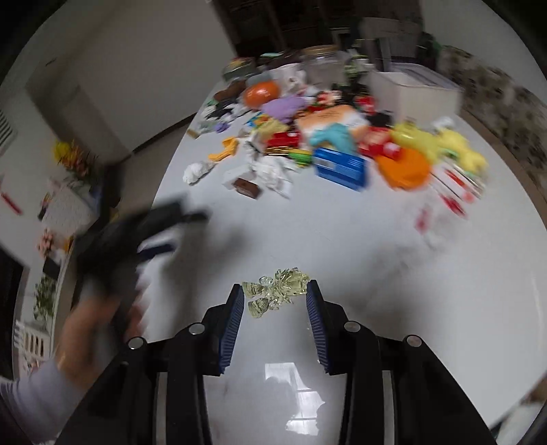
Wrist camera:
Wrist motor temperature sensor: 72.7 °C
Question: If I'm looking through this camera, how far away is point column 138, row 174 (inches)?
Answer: 93.4

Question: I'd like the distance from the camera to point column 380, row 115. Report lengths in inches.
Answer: 12.6

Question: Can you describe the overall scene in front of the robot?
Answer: A black two-fingered gripper reaches over a glossy white table. Many colourful items are heaped towards the far end, while the near part of the table is mostly clear. The edges of the picture are blurred, and the room beyond is dim.

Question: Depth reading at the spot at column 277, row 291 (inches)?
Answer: 5.0

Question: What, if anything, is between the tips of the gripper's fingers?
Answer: A small, crumpled, shiny greenish item is between the fingertips.

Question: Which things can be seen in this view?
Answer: A black gripper, a white table, a pile of colourful small items, a white box, crumpled white pieces, a blurry dark object on the left and some flowers are in view.

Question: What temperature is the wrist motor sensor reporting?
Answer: 72.7 °C

